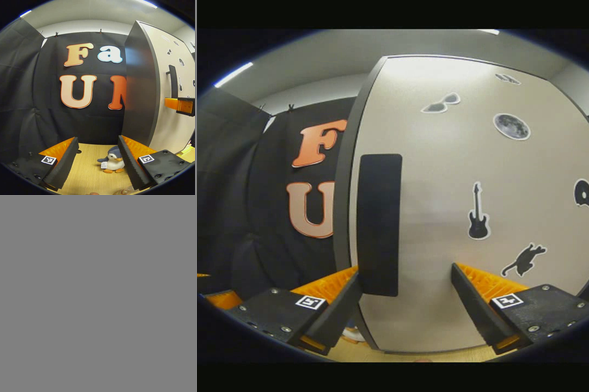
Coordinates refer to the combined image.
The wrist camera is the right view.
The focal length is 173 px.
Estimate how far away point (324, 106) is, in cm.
86.2
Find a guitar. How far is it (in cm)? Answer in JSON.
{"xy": [475, 215], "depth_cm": 16.7}
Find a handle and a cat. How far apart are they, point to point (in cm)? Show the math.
Handle: at (379, 223), depth ≈ 12.5 cm
Cat: at (524, 259), depth ≈ 15.9 cm
Difference across the image ≈ 16.8 cm
Depth difference = 15.9 - 12.5 = 3.4 cm
Total distance = √(difference across the image² + depth difference²) = √(16.8² + 3.4²) = 17.1 cm
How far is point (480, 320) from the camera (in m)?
0.072
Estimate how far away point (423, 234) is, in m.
0.165
